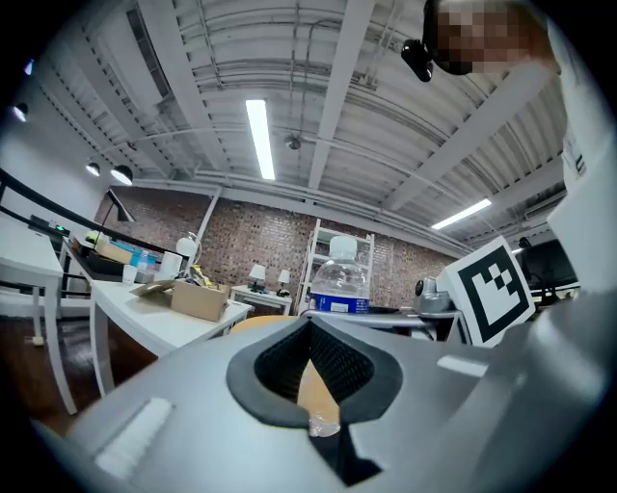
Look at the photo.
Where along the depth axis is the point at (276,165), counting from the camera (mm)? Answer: About 2511 millimeters.
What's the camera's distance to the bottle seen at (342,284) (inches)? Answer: About 5.1 inches.
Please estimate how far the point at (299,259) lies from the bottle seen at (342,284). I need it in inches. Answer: About 101.6 inches.
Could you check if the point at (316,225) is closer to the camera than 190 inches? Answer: Yes.
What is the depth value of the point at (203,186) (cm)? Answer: About 267.7 centimeters.
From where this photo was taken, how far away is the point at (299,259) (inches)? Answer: About 106.3 inches.
